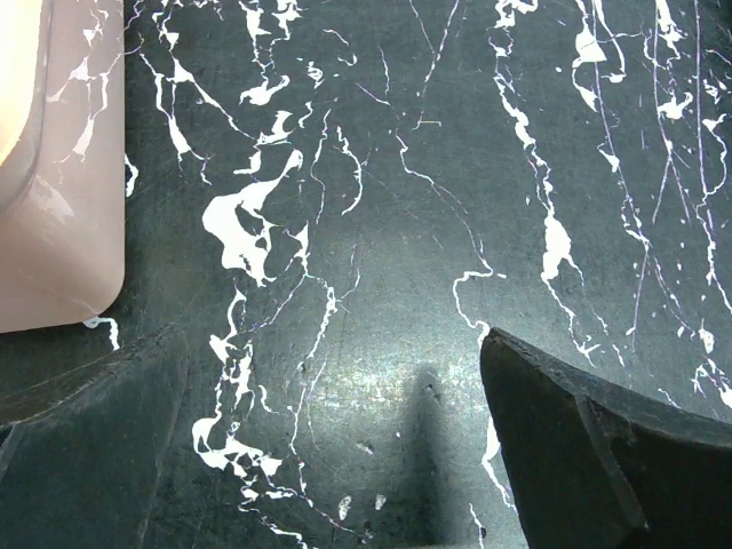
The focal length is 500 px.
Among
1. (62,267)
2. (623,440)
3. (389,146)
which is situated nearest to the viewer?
(623,440)

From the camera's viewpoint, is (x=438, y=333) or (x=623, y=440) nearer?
(x=623, y=440)

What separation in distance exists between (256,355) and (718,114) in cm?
23.6

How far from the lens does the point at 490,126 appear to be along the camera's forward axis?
215 mm

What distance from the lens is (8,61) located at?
100mm

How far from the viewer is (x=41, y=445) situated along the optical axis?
0.07 metres

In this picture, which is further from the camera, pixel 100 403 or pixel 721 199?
pixel 721 199

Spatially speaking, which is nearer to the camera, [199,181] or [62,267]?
[62,267]

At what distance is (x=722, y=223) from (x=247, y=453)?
0.21 meters

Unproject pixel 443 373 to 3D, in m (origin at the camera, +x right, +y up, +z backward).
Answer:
(0.027, -0.035, -0.176)

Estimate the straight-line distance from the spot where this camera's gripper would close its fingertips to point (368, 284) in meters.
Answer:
0.04

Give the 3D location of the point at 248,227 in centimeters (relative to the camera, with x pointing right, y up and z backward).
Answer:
(-4.4, 1.8, -18.5)

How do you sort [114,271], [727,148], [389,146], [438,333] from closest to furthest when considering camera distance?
[114,271], [438,333], [389,146], [727,148]

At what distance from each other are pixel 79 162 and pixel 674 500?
15.9cm

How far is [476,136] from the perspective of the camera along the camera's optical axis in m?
0.21

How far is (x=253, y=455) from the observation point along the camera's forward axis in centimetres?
15.9

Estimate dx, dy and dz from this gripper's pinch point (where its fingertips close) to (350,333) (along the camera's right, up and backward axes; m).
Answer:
(0.004, -0.002, -0.028)

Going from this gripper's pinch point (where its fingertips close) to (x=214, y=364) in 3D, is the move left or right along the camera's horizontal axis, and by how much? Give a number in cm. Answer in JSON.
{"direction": "left", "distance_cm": 4.2}

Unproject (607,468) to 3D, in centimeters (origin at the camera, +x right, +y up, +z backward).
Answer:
(4.0, -3.2, -8.2)

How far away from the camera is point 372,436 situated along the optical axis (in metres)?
0.17

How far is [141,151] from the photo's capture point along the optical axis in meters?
0.19

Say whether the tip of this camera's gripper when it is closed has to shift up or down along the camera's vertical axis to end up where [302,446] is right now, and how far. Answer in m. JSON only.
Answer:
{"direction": "down", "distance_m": 0.038}

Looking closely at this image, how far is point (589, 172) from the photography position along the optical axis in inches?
8.45

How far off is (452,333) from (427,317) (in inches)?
0.42

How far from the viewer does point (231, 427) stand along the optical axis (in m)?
0.16

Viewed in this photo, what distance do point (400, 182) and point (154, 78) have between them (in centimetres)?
11.1

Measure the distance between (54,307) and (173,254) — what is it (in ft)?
0.14
